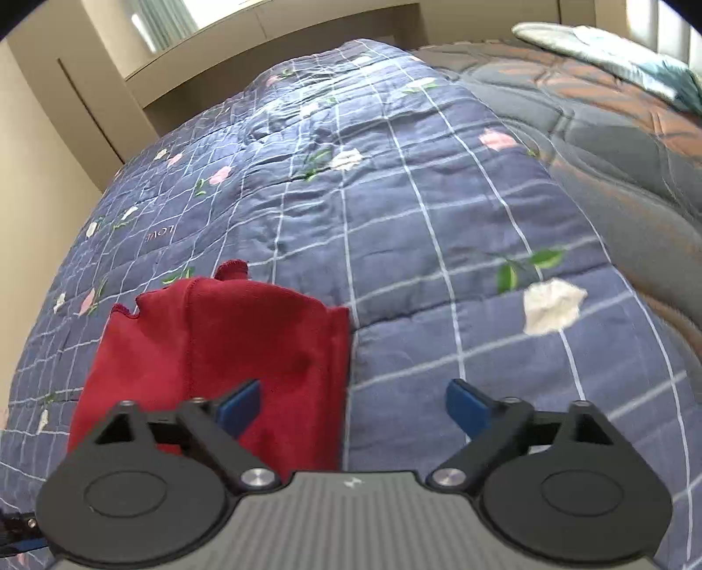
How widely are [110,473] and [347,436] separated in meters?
0.14

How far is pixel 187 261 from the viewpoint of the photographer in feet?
1.13

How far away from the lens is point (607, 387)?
0.14m

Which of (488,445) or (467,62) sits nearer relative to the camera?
(488,445)

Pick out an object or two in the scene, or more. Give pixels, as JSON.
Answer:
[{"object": "grey blanket", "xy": [624, 144]}]

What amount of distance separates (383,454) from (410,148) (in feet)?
0.99

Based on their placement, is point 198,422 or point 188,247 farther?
point 188,247

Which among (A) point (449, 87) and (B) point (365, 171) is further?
(A) point (449, 87)

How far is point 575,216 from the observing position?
0.21 m

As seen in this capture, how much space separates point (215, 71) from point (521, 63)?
1.56 m

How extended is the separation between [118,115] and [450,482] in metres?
1.83

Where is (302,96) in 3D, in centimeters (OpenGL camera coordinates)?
(-10.5, 42.1, -55.4)

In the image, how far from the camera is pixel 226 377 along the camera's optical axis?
0.18 metres

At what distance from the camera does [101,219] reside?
588mm

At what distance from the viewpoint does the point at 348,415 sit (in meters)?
0.18

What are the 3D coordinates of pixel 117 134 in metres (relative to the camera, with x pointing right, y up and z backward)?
(-1.198, 0.866, -1.151)

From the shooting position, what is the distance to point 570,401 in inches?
5.64

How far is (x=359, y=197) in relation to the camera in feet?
0.96
